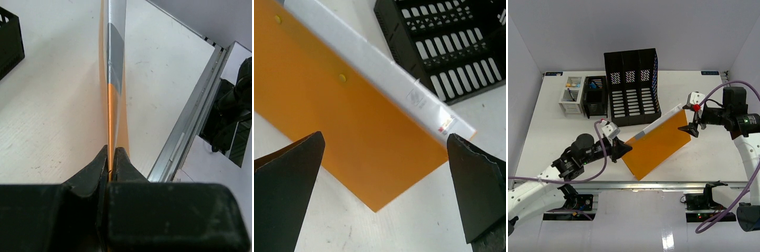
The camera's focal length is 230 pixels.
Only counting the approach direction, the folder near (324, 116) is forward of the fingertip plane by 8.6cm.
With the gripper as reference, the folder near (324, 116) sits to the left.
